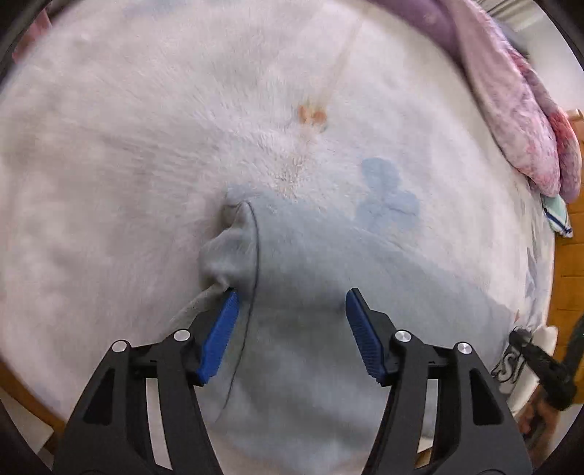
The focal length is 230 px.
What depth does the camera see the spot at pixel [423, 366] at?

0.059 m

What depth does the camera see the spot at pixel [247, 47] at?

0.168 m

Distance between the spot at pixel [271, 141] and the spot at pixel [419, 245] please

0.179 m

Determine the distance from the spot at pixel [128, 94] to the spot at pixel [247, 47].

0.128 m

